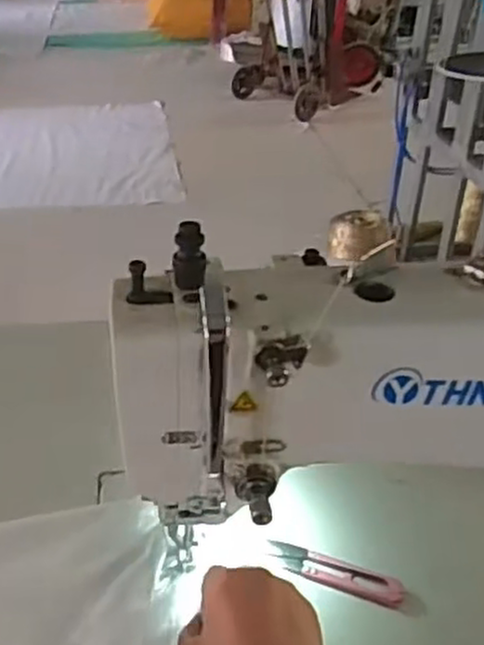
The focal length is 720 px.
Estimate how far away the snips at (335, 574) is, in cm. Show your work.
Edge pixels: (265, 550), (404, 598)
Real span ≈ 10.4 cm
Span in pixels = √((404 - 265)² + (598 - 550)²) = 147 px
Distance from the camera = focal length × real span / span in pixels = 720 × 10.4 / 147 = 50.9 cm
